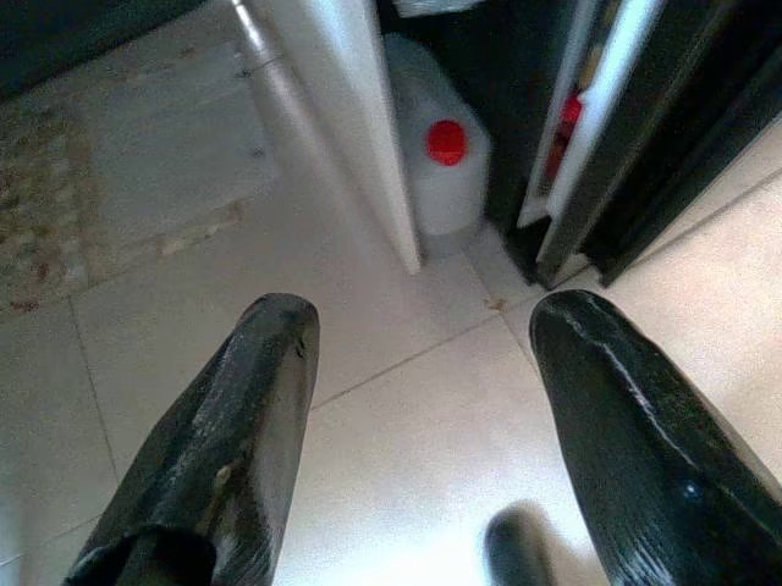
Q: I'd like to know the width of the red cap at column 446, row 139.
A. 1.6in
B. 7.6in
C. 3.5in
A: A
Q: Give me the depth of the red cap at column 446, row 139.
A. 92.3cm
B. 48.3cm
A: B
